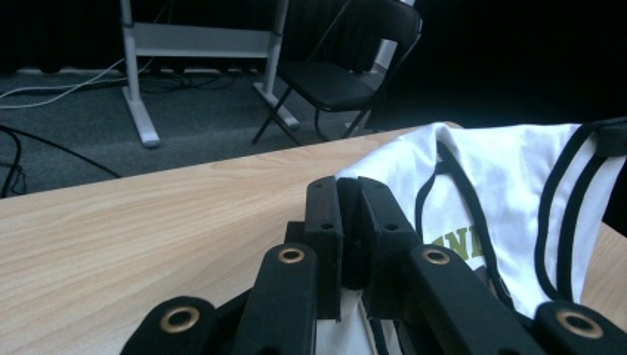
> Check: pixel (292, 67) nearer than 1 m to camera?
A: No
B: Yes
A
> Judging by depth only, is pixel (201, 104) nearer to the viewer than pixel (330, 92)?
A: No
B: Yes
A
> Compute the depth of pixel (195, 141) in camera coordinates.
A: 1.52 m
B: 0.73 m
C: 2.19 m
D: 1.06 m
A
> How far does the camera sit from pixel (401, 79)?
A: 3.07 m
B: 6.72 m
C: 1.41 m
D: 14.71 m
C
